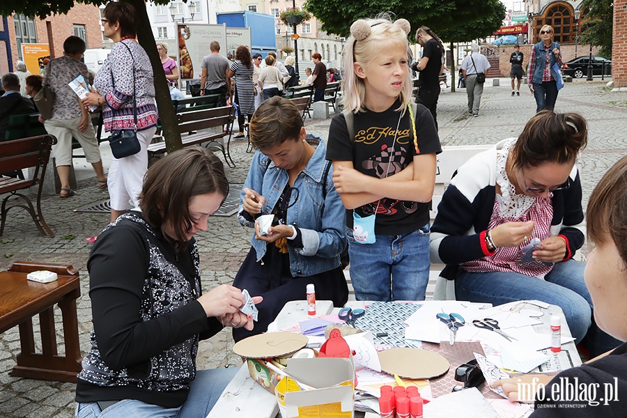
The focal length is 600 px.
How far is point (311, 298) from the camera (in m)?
2.252
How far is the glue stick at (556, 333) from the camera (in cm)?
184.9
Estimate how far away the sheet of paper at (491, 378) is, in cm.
171.9
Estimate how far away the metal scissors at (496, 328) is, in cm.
204.1
